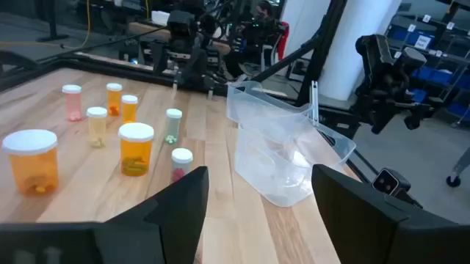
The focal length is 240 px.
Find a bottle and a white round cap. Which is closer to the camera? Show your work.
Bottle: at (173, 113), depth: about 41.3 cm
White round cap: at (30, 142), depth: about 24.8 cm
Comparison: 24.8 < 41.3
Closer to the camera: white round cap
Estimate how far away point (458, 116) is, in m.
4.187
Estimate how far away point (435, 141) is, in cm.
371.1
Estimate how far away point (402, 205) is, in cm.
6.5
